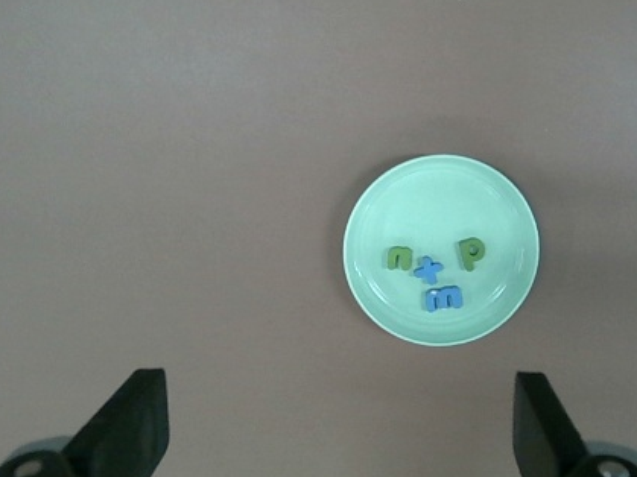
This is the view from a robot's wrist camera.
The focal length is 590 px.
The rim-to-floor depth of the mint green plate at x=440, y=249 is 23 mm.
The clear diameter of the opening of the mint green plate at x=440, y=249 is 188 mm.
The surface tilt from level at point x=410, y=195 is 2 degrees.
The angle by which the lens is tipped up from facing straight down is 13 degrees.
